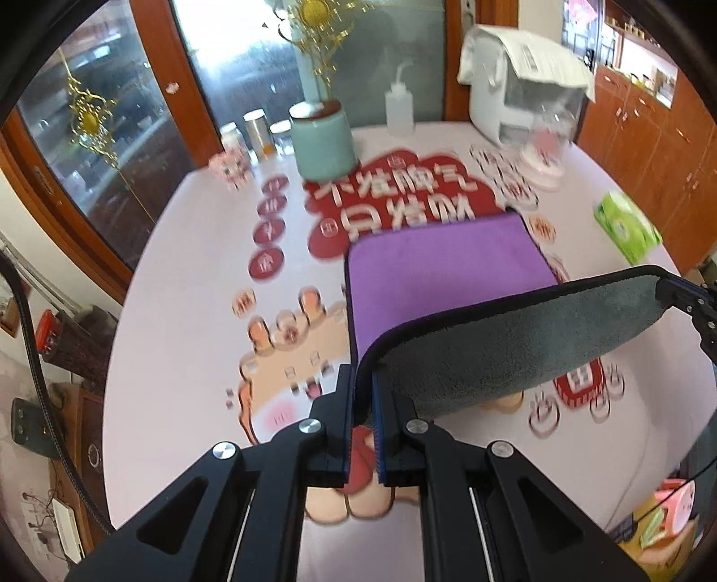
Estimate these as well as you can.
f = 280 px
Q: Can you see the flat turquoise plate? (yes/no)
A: no
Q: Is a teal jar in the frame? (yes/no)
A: yes
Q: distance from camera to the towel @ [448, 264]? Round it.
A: about 13 in
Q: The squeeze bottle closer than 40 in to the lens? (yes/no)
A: yes
